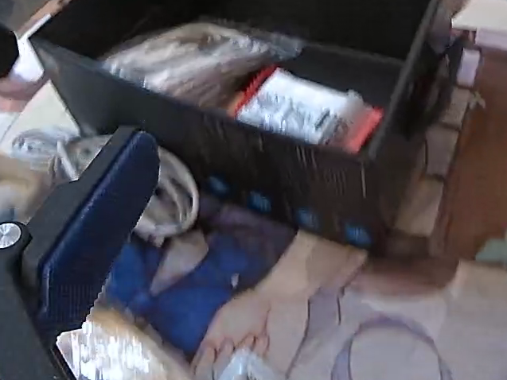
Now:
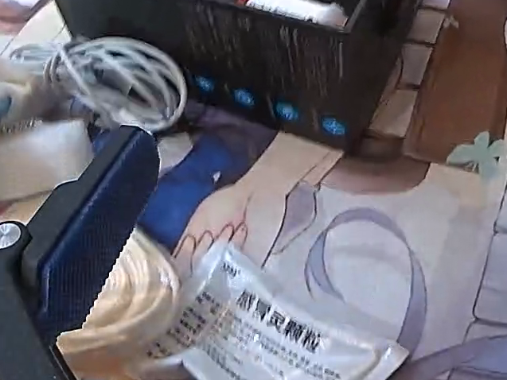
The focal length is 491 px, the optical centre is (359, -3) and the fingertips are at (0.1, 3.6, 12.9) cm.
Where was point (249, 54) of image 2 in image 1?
[263, 165]
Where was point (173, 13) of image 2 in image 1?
[181, 120]
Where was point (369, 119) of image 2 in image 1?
[394, 216]
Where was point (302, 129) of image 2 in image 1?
[322, 232]
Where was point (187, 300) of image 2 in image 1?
out of view
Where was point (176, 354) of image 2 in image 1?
out of view
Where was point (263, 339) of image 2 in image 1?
out of view
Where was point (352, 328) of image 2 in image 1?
out of view
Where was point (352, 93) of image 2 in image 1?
[375, 195]
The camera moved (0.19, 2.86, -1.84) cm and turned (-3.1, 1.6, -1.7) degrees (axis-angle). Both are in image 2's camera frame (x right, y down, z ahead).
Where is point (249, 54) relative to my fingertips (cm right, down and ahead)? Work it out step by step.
Match in image 1: (263, 165)
Lens distortion: too large to triangulate
Estimated depth ≈ 18.8 cm
Right of the camera = (x - centre x) × depth / focal length = (249 - 359) × 18.8 / 491 = -4.2 cm
Down from the camera = (y - centre y) × depth / focal length = (54 - (-3)) × 18.8 / 491 = 2.2 cm
From the fingertips = (right, down, depth) - fingertips = (-4.2, 2.2, 18.8) - (0.1, 3.6, 12.9) = (-4.3, -1.4, 5.9) cm
Between the fingers? no
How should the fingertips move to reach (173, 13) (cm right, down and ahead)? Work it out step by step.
Match in image 1: (181, 120)
Lens distortion: too large to triangulate
Estimated depth ≈ 19.0 cm
Right of the camera ≈ -7.6 cm
Down from the camera ≈ 0.7 cm
From the fingertips = (right, down, depth) - fingertips = (-7.6, 0.7, 19.0) - (0.1, 3.6, 12.9) = (-7.7, -2.9, 6.1) cm
Between the fingers? no
